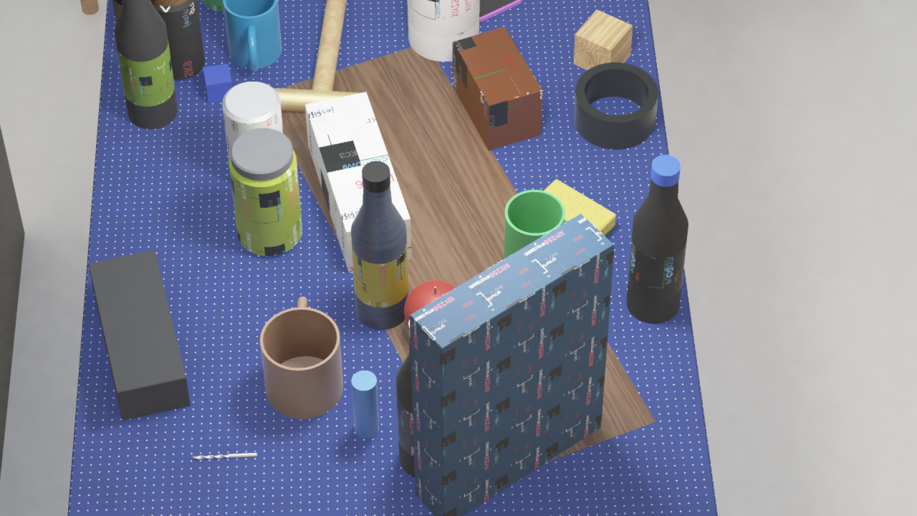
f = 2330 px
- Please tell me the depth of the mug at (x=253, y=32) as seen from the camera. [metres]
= 2.79
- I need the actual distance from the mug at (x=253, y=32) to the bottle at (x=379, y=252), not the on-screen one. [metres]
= 0.43
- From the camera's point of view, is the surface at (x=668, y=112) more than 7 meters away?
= No.
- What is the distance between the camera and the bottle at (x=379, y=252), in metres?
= 2.50
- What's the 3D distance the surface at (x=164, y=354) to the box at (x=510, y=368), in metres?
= 0.42
